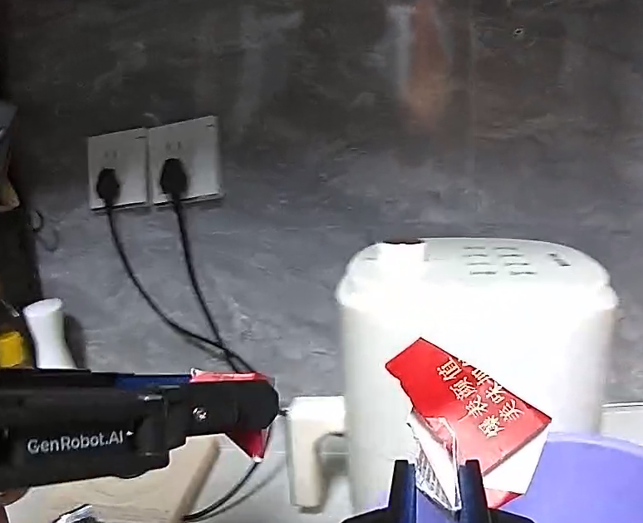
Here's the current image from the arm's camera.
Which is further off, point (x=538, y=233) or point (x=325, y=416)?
point (x=538, y=233)

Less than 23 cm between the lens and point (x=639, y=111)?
Nope.

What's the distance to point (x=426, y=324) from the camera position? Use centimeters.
30.2

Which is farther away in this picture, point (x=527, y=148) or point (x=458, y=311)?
point (x=527, y=148)

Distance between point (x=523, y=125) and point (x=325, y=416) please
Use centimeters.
34.3

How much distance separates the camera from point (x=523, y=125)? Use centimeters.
48.0

